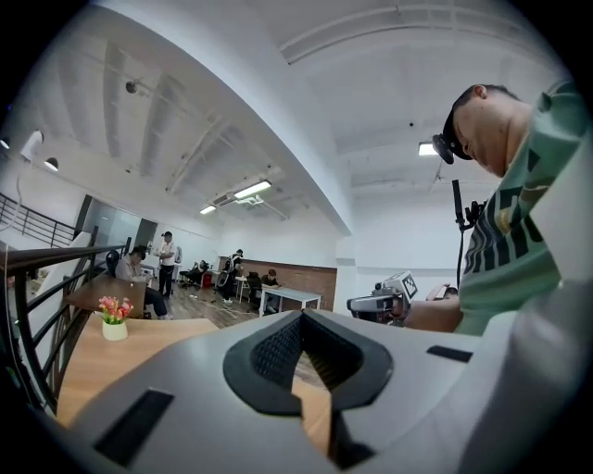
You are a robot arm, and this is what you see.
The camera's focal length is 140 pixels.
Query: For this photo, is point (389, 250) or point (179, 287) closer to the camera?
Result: I'd say point (389, 250).
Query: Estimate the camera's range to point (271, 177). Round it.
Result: Point (271, 177) sits about 10 ft away.
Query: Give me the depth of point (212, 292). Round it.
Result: The depth is 14 ft.
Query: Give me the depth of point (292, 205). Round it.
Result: Approximately 13 ft.
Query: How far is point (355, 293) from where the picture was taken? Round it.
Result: About 9 ft from the camera.
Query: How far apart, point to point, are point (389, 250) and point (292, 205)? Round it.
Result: My estimate is 9 ft.
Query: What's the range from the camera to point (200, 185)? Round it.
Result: That's 13 ft.
